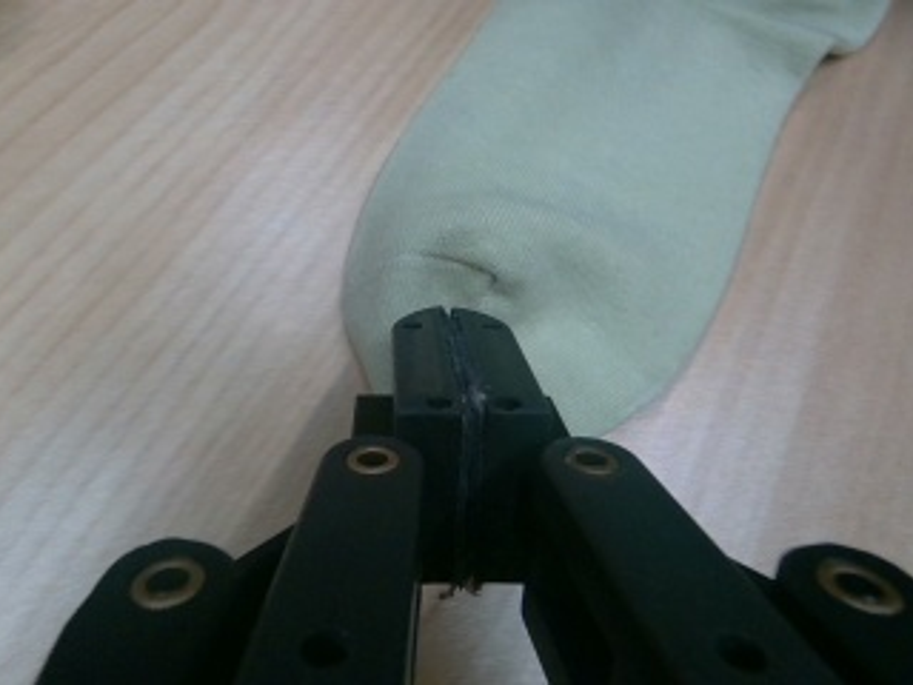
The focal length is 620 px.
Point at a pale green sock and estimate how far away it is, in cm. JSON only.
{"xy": [554, 218], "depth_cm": 11.1}
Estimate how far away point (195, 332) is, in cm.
11.4
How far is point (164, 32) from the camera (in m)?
0.146
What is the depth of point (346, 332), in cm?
11.3
